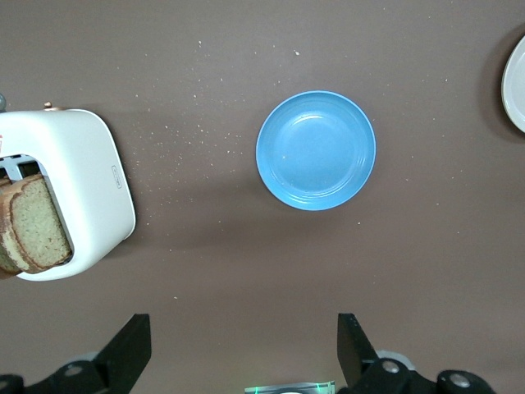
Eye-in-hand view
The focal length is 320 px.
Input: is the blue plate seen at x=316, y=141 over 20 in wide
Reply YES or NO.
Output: NO
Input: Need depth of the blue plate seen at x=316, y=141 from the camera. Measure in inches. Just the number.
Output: 21.1
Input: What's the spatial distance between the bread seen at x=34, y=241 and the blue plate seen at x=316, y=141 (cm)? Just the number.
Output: 41.9
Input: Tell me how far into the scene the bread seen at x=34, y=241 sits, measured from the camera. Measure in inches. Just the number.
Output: 14.2
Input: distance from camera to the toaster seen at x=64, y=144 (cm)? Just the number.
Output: 39.6
